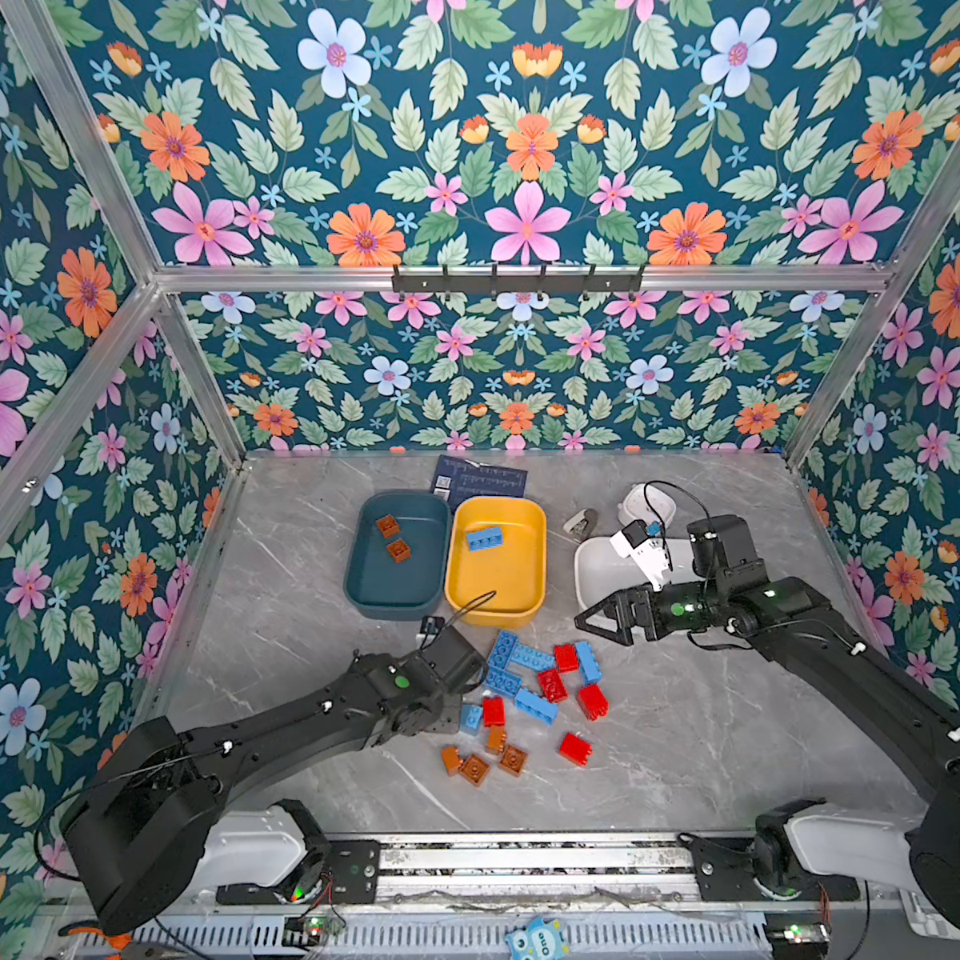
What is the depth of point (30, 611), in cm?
73.1
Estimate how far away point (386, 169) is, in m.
0.83
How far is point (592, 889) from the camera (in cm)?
74.1
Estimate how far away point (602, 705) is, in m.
0.88
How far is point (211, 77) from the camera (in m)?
0.74
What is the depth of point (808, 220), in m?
0.89
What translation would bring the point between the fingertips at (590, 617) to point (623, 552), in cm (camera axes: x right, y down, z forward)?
3.5, -9.0, -4.0
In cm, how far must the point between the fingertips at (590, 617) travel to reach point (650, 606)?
11.2
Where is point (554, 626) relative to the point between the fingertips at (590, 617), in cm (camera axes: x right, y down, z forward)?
-2.4, 5.1, 19.4
